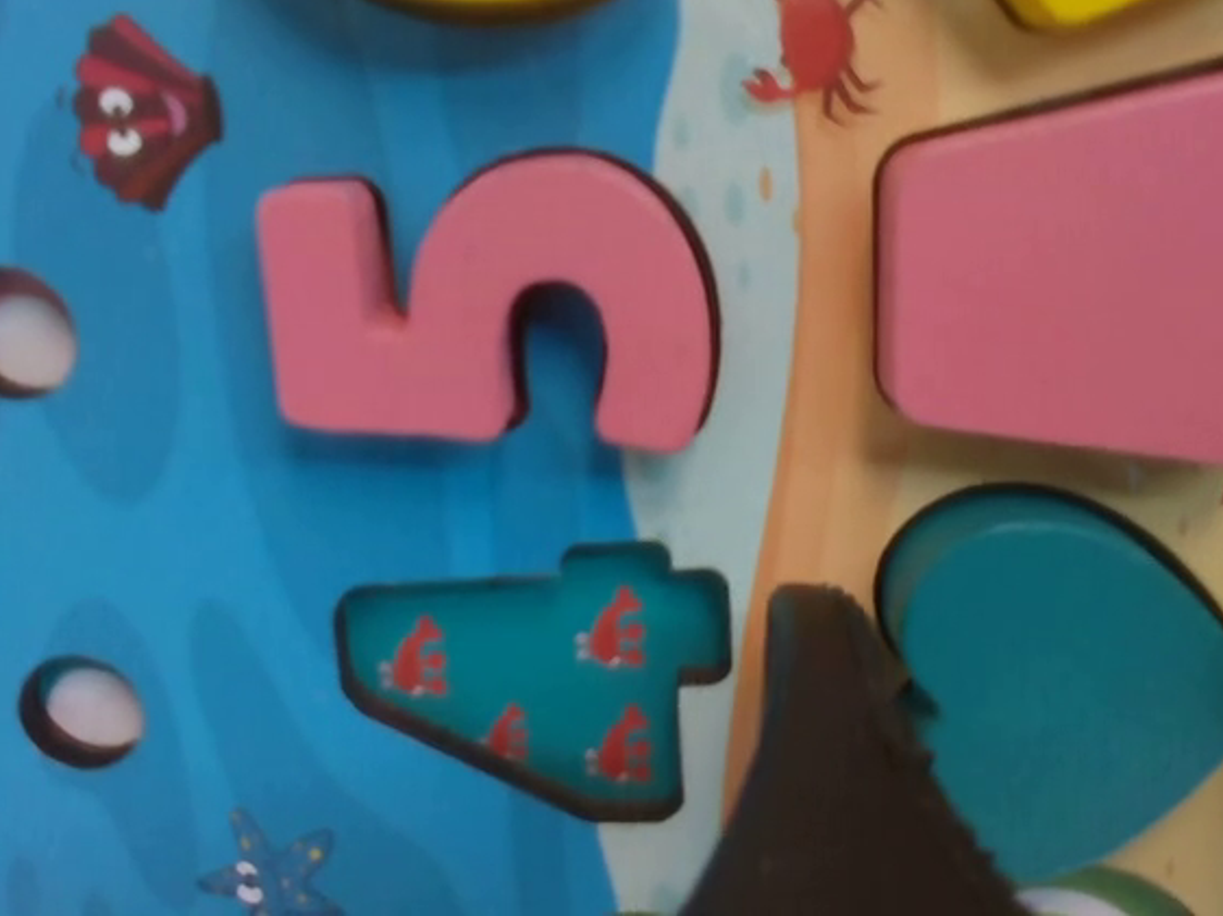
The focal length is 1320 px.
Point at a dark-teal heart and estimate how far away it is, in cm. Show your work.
Location: (1071, 666)
Endpoints: (938, 504), (1164, 812)
Apparent span = sqrt((1164 - 938)^2 + (812 - 504)^2) = 382 px
Actual span ≈ 3.5 cm
Depth = focal length * actual span / apparent span = 1320 * 3.5 / 382 = 12.1 cm
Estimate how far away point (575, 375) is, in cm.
12.0
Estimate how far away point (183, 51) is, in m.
0.114
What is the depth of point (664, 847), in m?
0.132
